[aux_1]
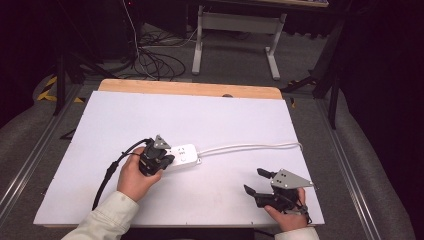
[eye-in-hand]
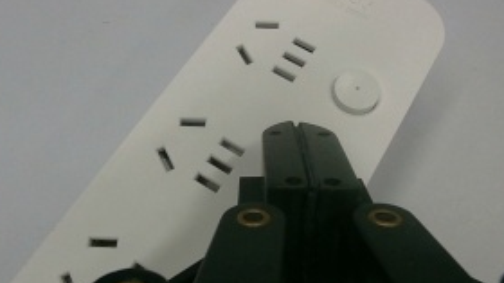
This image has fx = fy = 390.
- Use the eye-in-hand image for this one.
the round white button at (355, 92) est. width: 0.014 metres
